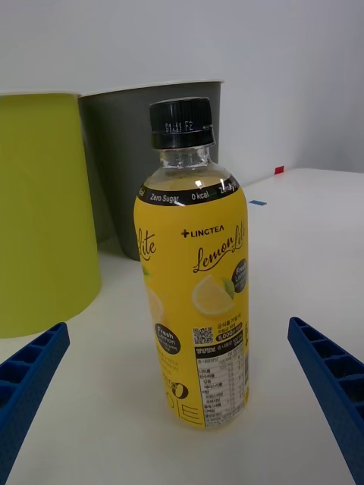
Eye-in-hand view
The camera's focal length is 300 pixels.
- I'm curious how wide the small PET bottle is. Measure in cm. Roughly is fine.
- roughly 6 cm
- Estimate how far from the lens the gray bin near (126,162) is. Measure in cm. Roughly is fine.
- 37 cm, roughly.
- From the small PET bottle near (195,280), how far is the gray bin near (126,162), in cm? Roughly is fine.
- Roughly 26 cm in a straight line.
